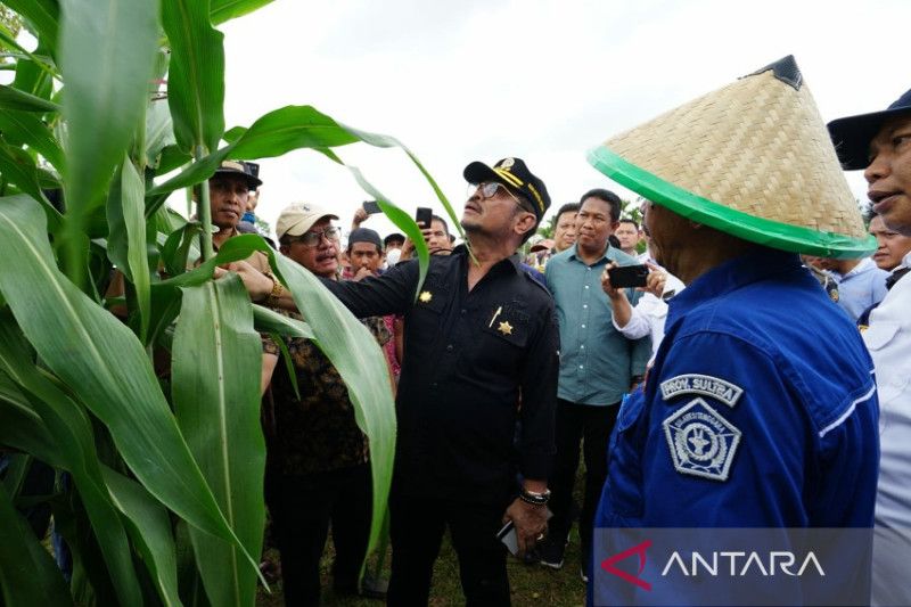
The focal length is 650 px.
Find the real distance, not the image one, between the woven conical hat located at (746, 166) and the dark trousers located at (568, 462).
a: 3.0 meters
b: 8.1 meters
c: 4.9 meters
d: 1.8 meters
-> d
